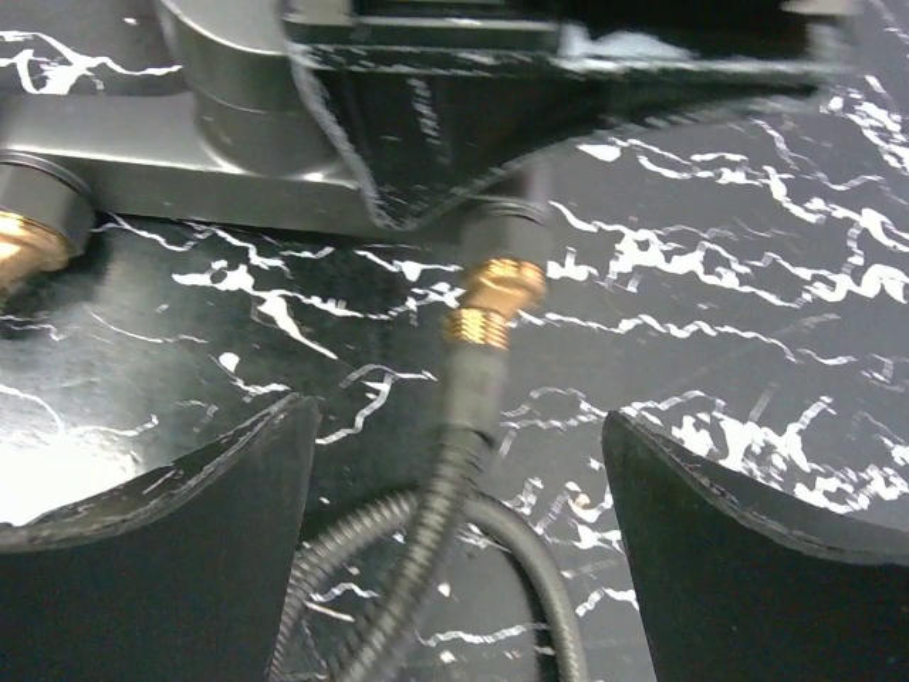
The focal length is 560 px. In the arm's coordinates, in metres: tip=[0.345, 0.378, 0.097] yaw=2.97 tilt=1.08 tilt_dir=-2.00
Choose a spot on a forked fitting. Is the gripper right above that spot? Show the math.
Forked fitting: pixel (46, 216)
Going straight down, the gripper lands at: (453, 419)
Gap right in the image ≈ -0.106 m
Gap up in the image ≈ 0.061 m
Image right, in the arm's axes = (cos(yaw), sin(yaw)) = (cos(2.97), sin(2.97)) = (-0.985, 0.171)
Image up, in the arm's axes = (-sin(yaw), cos(yaw)) = (-0.171, -0.985)
Move = gap right × image right + gap up × image up = -0.106 × (-0.985, 0.171) + 0.061 × (-0.171, -0.985) = (0.094, -0.078) m
Goal = tip + move = (0.345, 0.378) + (0.094, -0.078) = (0.439, 0.300) m
Length of the move = √(0.094² + (-0.078)²) = 0.122 m
Lined up (within 0.02 m)? 0.122 ≥ 0.02, so no
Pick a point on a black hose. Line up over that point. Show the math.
Black hose: pixel (387, 515)
Going straight down, the gripper lands at: (453, 419)
Gap right in the image ≈ 0.010 m, ignoring height (the point only appears left of the landing spot because of the viewpoint)
Gap up in the image ≈ -0.036 m
Image right, in the arm's axes = (cos(yaw), sin(yaw)) = (cos(2.97), sin(2.97)) = (-0.985, 0.171)
Image up, in the arm's axes = (-sin(yaw), cos(yaw)) = (-0.171, -0.985)
Move = gap right × image right + gap up × image up = 0.010 × (-0.985, 0.171) + (-0.036) × (-0.171, -0.985) = (-0.004, 0.037) m
Goal = tip + move = (0.345, 0.378) + (-0.004, 0.037) = (0.341, 0.415) m
Length of the move = √((-0.004)² + 0.037²) = 0.037 m
Lined up before the move (within 0.02 m)? 0.037 ≥ 0.02, so no
